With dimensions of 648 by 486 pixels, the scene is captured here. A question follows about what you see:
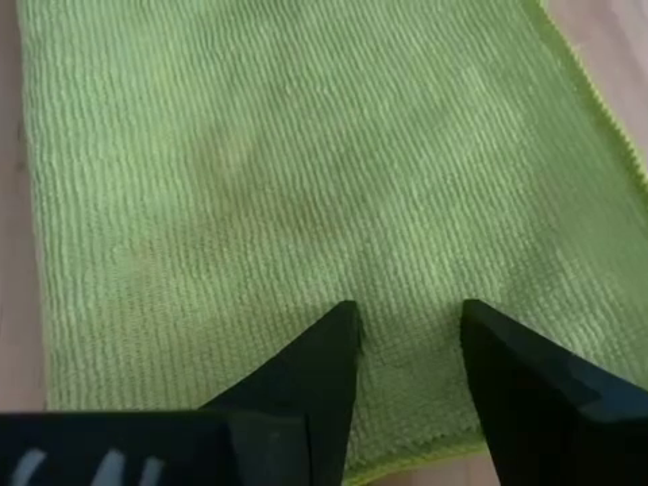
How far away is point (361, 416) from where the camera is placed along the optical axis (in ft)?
0.333

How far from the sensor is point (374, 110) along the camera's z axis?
12.5cm

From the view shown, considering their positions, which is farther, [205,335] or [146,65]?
[146,65]

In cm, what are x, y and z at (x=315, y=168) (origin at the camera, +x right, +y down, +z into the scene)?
(-0.2, -2.0, 12.1)

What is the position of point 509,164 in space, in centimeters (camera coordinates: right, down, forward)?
(5.2, -2.2, 11.7)

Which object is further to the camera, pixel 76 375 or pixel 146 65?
pixel 146 65

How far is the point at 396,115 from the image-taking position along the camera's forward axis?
4.89 inches

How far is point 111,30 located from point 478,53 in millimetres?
111

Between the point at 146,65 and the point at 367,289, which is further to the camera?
the point at 146,65

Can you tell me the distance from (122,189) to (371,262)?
7.0cm

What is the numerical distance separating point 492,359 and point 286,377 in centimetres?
4.0

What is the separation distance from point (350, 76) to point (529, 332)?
8.8 centimetres

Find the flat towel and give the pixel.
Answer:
(324,176)

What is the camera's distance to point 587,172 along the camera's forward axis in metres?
0.114

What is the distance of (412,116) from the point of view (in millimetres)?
124

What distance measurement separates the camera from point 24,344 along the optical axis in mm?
118

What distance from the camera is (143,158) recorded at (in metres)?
0.126

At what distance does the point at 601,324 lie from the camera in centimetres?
10.0
